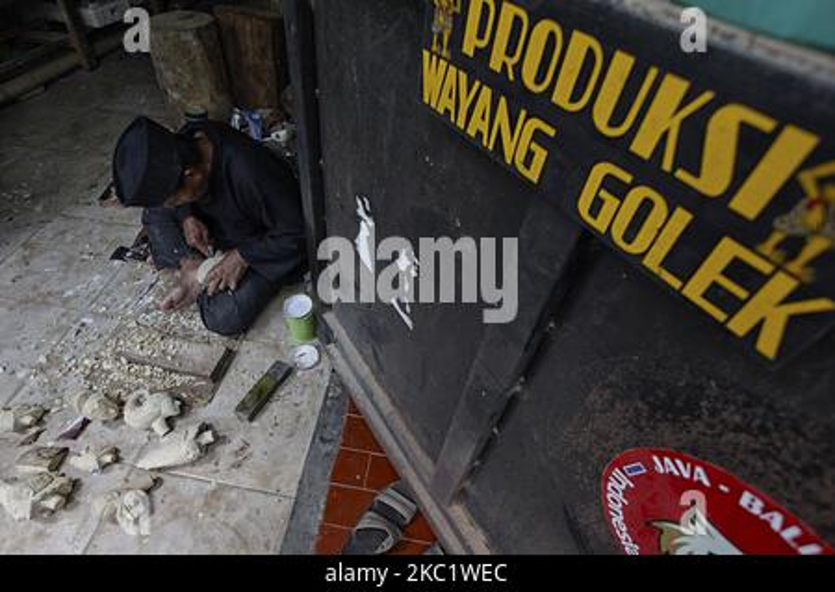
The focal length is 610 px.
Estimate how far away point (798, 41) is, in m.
0.65
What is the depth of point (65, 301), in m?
2.13
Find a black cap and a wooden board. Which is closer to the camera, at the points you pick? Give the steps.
Black cap: pixel (145, 164), depth ≈ 166.2 cm
Wooden board: pixel (180, 357), depth ≈ 193.7 cm
Depths: 166.2 < 193.7
Closer: black cap
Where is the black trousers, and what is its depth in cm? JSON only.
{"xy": [221, 303], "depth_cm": 201.5}
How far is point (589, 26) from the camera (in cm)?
76.0
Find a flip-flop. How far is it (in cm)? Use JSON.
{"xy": [383, 522], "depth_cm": 158.5}
